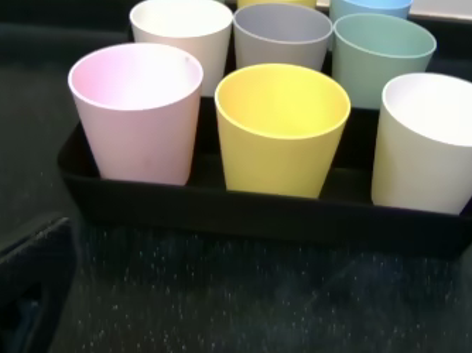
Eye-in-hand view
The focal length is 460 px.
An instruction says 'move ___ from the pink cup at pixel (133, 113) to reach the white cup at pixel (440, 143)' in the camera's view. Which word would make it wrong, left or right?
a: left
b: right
a
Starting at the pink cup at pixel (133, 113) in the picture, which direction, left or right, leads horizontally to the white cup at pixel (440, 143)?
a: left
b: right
b
